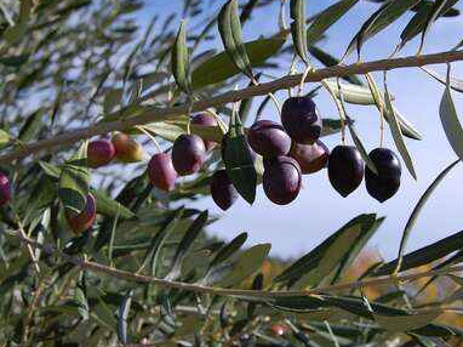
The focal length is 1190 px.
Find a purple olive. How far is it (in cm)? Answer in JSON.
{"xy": [384, 175], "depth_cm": 51.8}
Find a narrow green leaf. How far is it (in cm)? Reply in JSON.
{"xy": [418, 211], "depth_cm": 55.4}
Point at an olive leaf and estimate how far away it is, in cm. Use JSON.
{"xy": [455, 126], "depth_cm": 48.3}
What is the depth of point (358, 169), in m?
0.515
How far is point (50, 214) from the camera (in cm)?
72.5
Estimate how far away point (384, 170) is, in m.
0.519
